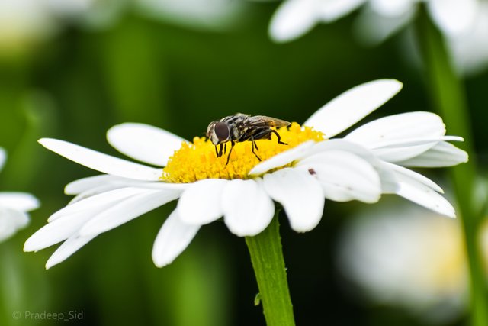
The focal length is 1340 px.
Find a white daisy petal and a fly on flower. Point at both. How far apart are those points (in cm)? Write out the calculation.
White daisy petal: at (101, 161), depth ≈ 14.9 cm
Fly on flower: at (243, 131), depth ≈ 14.9 cm
Gap across the image ≈ 1.6 cm
Depth gap = 14.9 - 14.9 = 0.0 cm
Straight-line distance = √(gap across the image² + depth gap²) = √(1.6² + 0.0²) = 1.6 cm
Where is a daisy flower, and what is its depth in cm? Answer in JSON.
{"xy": [250, 177], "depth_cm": 13.8}
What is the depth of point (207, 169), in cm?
14.1
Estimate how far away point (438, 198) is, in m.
0.132
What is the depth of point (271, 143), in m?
0.147
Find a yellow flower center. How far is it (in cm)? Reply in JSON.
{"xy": [239, 160], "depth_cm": 14.1}
